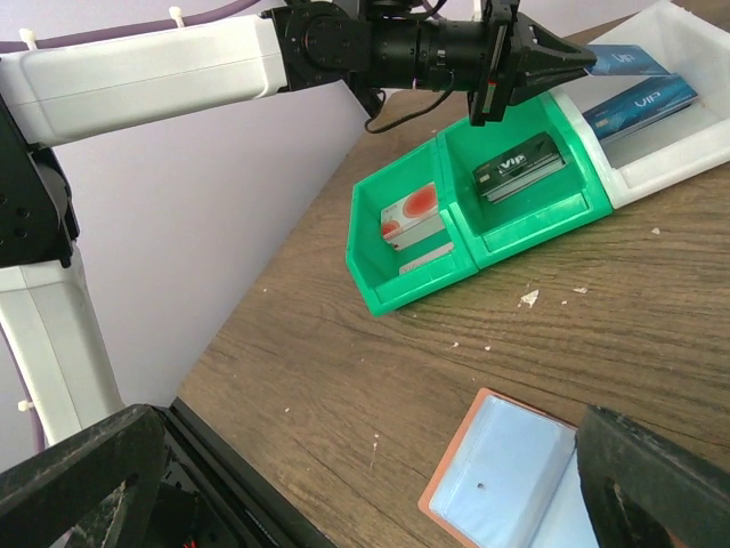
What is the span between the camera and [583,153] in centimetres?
36.3

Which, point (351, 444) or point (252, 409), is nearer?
point (351, 444)

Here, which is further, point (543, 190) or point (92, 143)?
point (92, 143)

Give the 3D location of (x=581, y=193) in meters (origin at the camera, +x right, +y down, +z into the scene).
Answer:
(0.183, -0.067, 0.370)

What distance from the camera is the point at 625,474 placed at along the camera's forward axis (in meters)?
0.077

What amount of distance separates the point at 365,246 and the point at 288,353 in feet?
0.589

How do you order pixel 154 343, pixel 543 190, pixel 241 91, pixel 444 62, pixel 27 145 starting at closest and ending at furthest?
1. pixel 27 145
2. pixel 241 91
3. pixel 444 62
4. pixel 543 190
5. pixel 154 343

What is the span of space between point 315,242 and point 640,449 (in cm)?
65.5

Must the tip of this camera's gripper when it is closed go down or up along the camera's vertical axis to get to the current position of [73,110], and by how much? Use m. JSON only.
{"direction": "up", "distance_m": 0.142}

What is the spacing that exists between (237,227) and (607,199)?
610mm

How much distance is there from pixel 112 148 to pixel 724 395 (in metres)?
0.762

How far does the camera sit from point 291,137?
856 mm

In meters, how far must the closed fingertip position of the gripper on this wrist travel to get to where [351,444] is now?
0.342

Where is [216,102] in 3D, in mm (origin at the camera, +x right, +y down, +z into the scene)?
(-109, -127, 328)

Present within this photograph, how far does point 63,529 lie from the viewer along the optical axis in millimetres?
66

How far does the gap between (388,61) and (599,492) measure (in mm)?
363

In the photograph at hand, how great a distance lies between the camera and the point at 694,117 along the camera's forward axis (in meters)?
0.400

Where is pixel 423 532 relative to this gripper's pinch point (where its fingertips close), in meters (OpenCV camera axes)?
(0.043, 0.154, 0.227)

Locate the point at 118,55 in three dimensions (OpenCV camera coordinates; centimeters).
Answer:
(-16.1, -14.4, 29.0)

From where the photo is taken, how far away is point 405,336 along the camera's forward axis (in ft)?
1.504

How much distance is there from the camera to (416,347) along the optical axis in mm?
439

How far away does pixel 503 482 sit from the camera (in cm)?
29.9

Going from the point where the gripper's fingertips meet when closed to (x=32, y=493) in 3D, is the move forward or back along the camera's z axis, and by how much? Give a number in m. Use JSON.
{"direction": "back", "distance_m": 0.035}

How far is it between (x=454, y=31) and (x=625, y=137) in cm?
20.5

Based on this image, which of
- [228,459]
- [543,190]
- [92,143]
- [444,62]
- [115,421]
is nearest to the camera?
[115,421]

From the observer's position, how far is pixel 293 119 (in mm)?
855

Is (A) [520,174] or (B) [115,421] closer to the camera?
(B) [115,421]
